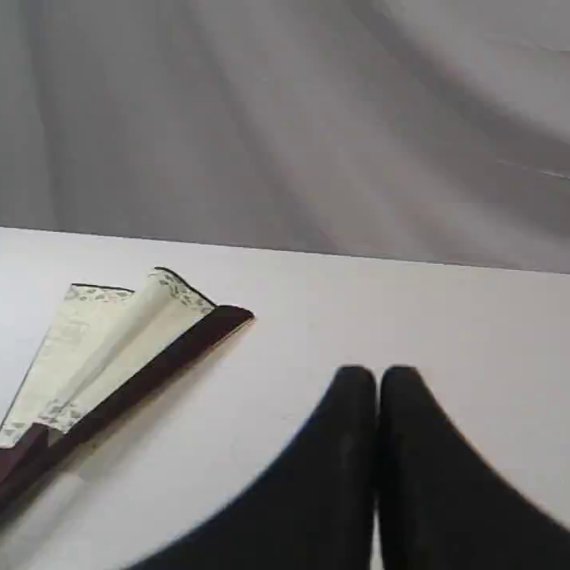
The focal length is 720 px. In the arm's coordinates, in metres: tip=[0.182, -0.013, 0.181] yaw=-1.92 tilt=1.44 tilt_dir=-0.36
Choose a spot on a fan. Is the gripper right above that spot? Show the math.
Fan: at (100, 357)
Where the gripper would land: below the picture
Error right in the picture: about -0.168 m
Error up in the picture: about 0.303 m
Picture right, in the arm's axes = (cos(yaw), sin(yaw)) = (cos(-1.92), sin(-1.92)) = (-0.342, -0.940)
Picture up, in the arm's axes = (-sin(yaw), cos(yaw)) = (0.940, -0.342)
Move = error right * picture right + error up * picture up = -0.168 * (-0.342, -0.940) + 0.303 * (0.940, -0.342) = (0.342, 0.054) m
Target = tip + move = (0.182, -0.013) + (0.342, 0.054) = (0.524, 0.041) m
Length of the move = sqrt(0.342^2 + 0.054^2) = 0.346 m
Lined up (within 0.02 m)? 0.346 >= 0.02, so no
